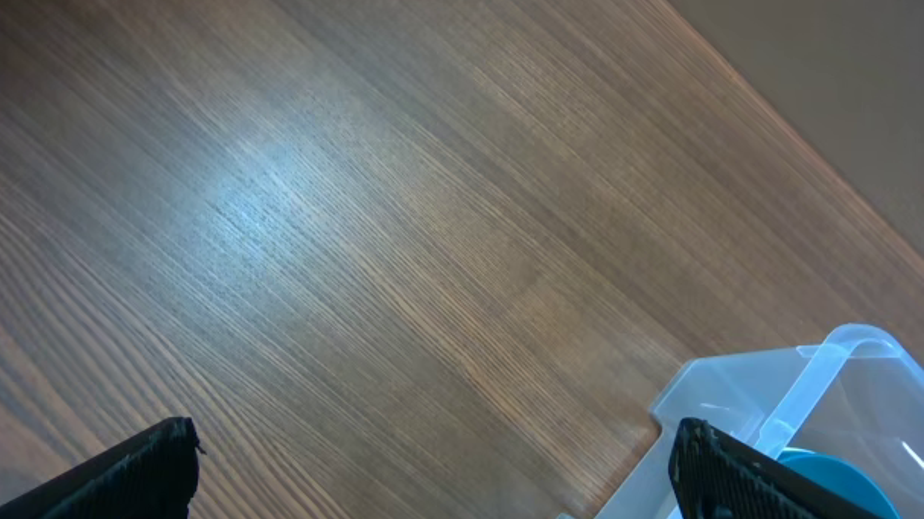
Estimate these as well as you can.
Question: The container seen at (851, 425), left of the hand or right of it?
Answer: Going by the photo, right.

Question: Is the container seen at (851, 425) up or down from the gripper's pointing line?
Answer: Go down.

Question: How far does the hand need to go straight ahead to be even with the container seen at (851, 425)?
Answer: Roughly 17.8 centimeters.

